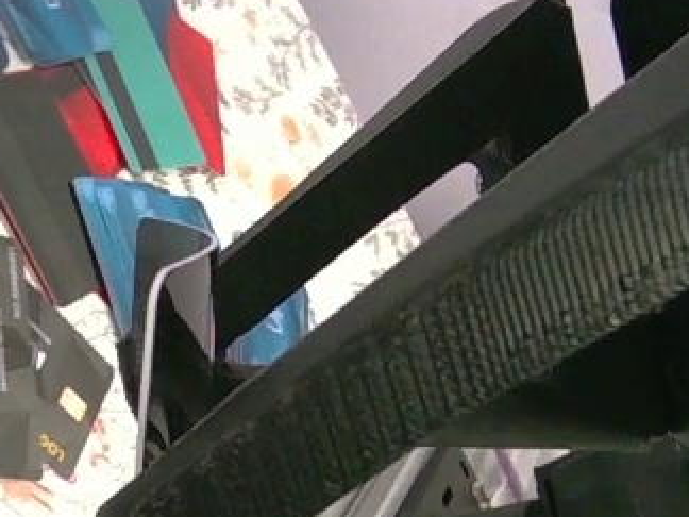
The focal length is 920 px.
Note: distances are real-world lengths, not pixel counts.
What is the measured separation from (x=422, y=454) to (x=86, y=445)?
226 millimetres

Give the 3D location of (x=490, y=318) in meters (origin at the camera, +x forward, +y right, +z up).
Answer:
(0.067, 0.010, -0.004)

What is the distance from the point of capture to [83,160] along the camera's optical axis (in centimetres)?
35.4

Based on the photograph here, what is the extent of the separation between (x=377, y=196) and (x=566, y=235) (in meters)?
0.066

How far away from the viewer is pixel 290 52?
0.569 metres

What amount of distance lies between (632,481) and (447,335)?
13.00 inches

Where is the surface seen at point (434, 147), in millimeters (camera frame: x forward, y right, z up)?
(131, 11, 15)

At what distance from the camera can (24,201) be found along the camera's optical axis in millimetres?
316

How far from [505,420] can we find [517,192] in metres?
0.073

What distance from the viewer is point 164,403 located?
0.400ft

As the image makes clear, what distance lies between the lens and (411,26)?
0.677m

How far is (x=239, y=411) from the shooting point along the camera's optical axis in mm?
72

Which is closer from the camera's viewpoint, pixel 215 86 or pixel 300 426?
pixel 300 426

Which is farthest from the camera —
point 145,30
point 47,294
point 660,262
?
point 145,30

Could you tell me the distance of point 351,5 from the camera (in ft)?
2.244

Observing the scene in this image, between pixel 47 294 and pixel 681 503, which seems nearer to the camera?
pixel 47 294

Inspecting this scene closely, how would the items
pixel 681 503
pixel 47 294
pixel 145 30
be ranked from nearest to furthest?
1. pixel 47 294
2. pixel 681 503
3. pixel 145 30

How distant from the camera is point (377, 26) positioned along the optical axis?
0.684m

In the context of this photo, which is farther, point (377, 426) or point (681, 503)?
point (681, 503)

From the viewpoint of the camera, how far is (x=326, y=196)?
0.420ft

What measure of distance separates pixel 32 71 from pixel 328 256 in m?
0.256

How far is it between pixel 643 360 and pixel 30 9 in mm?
301

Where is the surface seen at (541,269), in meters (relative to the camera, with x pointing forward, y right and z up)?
(0.066, 0.013, -0.001)
